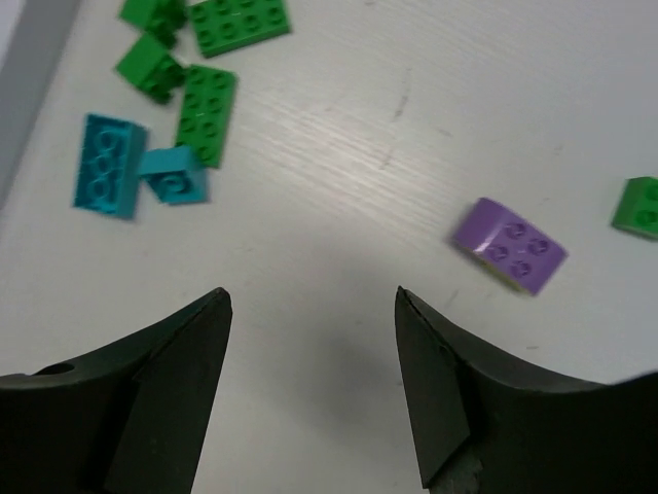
Input: Between the claim that the purple brick at column 509, row 245 is further left than the single green brick at column 641, row 206 and the claim that the single green brick at column 641, row 206 is further left than the purple brick at column 509, row 245, which is correct, the second claim or the first claim?
(a) the second claim
(b) the first claim
Output: (b)
Input: If you tore the picture into two strips with a vertical tear separating the single green brick at column 641, row 206 from the purple brick at column 509, row 245, which strip would the purple brick at column 509, row 245 be on, the left or right strip?
(a) left
(b) right
Output: (a)
